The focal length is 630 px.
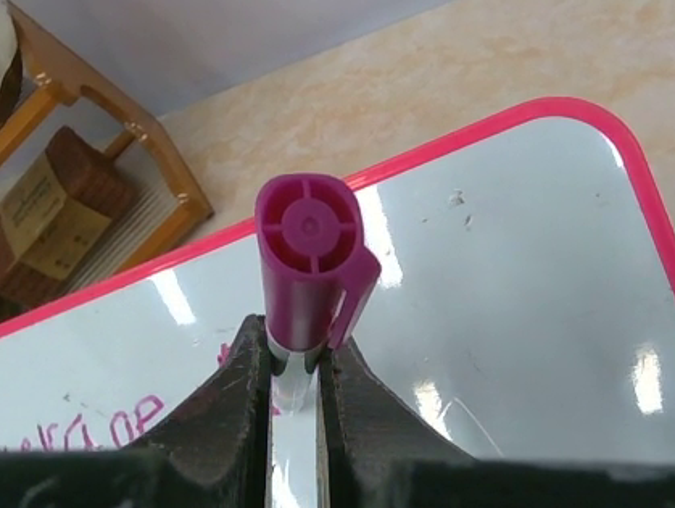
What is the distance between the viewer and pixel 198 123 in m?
0.620

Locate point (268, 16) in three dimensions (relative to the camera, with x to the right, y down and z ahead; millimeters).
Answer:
(-63, -214, 563)

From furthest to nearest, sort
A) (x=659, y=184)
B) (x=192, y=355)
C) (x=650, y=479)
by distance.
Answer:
1. (x=659, y=184)
2. (x=192, y=355)
3. (x=650, y=479)

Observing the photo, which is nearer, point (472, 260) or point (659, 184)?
point (472, 260)

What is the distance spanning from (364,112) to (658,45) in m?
0.208

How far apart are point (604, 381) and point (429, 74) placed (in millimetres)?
342

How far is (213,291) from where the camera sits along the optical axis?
228 millimetres

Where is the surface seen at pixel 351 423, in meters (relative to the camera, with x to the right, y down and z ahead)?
(0.002, 0.023, 0.088)

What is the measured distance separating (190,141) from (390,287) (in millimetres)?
458

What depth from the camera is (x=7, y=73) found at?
1.563 feet

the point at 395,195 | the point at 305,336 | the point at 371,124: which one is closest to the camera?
the point at 305,336

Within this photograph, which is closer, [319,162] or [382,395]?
[382,395]

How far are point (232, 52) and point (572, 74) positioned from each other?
0.330 m

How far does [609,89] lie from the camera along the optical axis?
1.276 ft

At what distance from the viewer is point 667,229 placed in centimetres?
17.1

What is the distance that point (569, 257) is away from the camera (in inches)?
7.17

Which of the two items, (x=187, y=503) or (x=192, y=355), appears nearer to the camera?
(x=187, y=503)

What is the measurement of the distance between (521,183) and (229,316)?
110 millimetres

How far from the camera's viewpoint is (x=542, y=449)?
190 millimetres

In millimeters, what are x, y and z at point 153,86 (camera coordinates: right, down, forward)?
(-194, -178, 659)

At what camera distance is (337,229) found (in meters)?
0.069

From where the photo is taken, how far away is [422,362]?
20.1 centimetres

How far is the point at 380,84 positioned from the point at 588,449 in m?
0.372
